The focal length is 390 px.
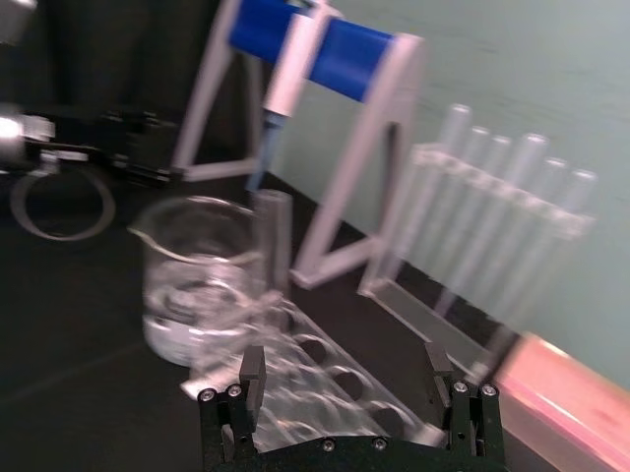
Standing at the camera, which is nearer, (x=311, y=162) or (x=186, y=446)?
(x=186, y=446)

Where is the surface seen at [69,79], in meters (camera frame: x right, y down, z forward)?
(-0.464, -0.299, 0.726)

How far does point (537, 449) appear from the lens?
0.333 metres

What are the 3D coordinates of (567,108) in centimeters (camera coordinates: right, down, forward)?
(40.8, -20.7, 62.0)

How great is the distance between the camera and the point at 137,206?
510 millimetres

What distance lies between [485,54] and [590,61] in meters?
0.158

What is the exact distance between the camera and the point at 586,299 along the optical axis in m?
0.680

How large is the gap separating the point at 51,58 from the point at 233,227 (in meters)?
0.606

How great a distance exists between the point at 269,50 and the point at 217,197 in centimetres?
22.5

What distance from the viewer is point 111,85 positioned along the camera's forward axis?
775mm

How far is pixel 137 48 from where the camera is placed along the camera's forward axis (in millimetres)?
762

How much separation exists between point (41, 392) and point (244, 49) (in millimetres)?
435

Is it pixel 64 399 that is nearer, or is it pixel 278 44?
pixel 64 399

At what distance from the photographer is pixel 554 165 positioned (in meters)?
0.308

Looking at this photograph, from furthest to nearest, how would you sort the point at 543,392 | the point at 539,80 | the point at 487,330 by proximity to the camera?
1. the point at 539,80
2. the point at 487,330
3. the point at 543,392

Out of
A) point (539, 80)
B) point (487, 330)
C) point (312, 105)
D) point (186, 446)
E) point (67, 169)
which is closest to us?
point (186, 446)

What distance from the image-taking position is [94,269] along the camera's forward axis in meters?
0.400

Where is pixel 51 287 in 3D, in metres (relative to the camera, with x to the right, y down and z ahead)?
(-0.252, 0.049, 0.368)

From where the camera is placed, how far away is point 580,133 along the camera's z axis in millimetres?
618

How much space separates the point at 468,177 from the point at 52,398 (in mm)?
391

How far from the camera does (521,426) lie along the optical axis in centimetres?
33.7

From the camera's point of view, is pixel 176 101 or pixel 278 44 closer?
pixel 278 44

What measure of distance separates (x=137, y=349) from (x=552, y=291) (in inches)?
27.86
